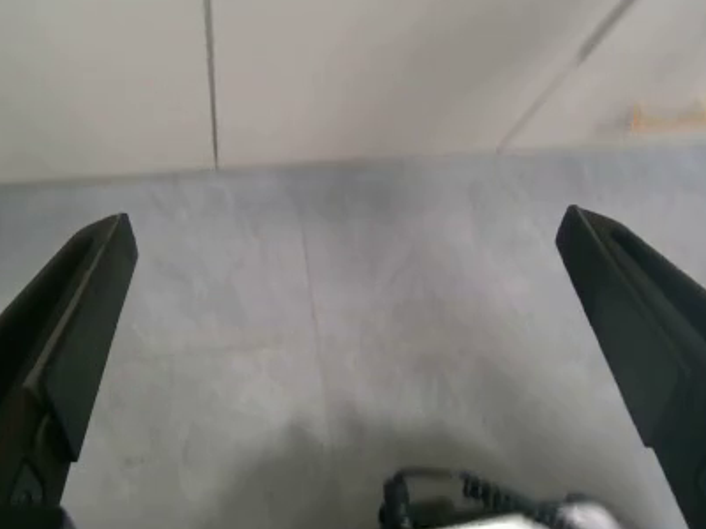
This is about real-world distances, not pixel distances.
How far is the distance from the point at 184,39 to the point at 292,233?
0.395 m

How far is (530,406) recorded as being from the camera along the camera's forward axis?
84.3 centimetres

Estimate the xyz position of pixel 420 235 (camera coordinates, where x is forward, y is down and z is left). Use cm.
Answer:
(89.5, -4.5, -10.1)

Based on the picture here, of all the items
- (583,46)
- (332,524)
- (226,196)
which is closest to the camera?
(583,46)

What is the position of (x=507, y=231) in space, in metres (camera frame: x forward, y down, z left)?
(0.924, -0.052, -0.239)

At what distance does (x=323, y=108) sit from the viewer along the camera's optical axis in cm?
64.5

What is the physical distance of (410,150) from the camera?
2.596 feet

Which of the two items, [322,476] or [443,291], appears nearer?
[322,476]

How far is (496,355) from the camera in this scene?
33.73 inches

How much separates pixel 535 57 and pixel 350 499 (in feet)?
1.902

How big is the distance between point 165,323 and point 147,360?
5.5 centimetres

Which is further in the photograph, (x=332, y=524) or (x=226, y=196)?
(x=226, y=196)

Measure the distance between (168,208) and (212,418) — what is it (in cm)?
30.7

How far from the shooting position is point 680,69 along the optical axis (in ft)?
2.308

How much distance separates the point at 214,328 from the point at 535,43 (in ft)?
1.728

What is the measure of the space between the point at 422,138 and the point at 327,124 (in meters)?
0.146

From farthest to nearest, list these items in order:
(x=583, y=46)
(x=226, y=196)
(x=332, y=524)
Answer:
(x=226, y=196), (x=332, y=524), (x=583, y=46)

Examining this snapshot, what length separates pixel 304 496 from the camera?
0.744 metres

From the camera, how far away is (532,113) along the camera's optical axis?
745 millimetres

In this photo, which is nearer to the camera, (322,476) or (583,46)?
(583,46)

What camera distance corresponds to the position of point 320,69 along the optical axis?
576 millimetres

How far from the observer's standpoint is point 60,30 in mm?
453

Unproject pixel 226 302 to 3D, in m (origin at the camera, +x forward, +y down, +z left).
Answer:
(0.800, 0.053, 0.179)
